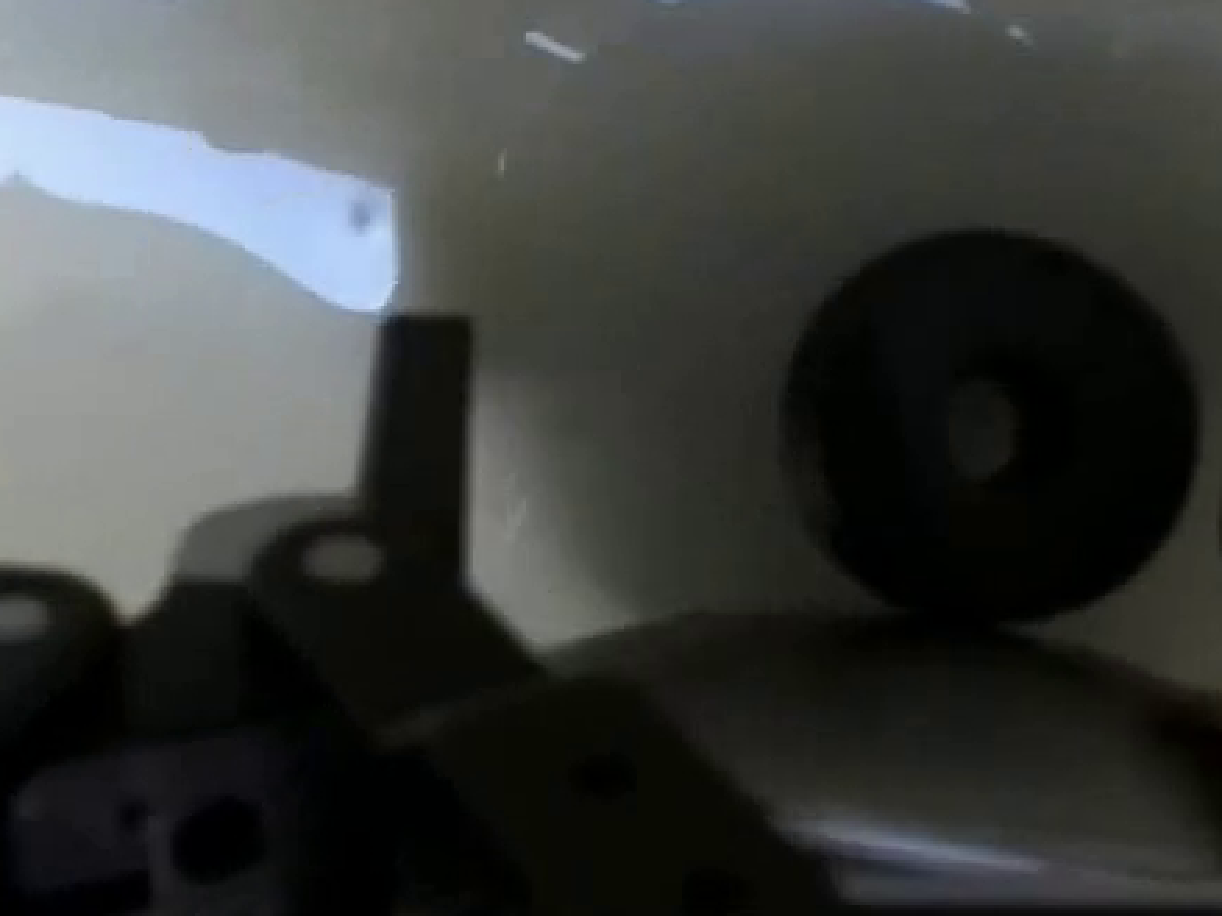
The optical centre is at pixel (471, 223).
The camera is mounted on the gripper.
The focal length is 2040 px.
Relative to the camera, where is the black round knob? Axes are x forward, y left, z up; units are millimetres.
[166, -46, -18]
